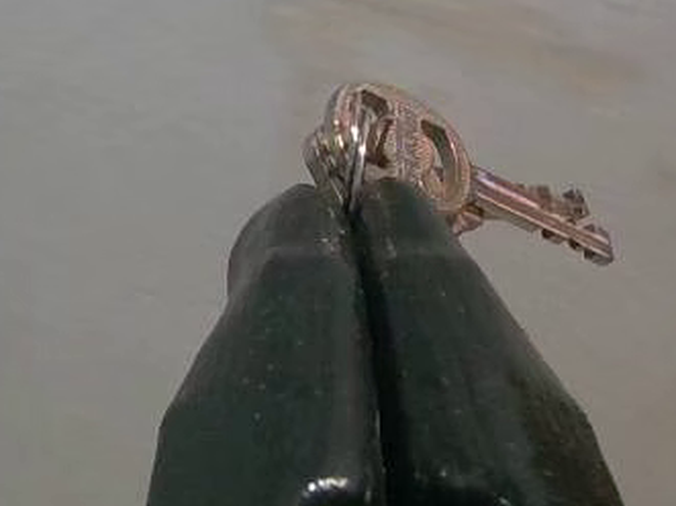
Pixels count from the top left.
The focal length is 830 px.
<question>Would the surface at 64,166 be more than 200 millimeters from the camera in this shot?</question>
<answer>yes</answer>
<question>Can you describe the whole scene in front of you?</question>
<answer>Two dark, glossy gripper fingers come up from the bottom of the view and meet at their tips, holding a metal ring. Keys with a slightly coppery shine hang from the ring and point off to the right. The background is a blurry, plain grey-beige surface with nothing else clearly visible on it.</answer>
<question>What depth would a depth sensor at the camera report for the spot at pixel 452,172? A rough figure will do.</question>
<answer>120 millimeters</answer>
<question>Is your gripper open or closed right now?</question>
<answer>Nearly closed, gripping something.</answer>
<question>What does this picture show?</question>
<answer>My two dark gripper fingers are pinching a metal ring with shiny metal keys on it, in front of a plain greyish surface.</answer>
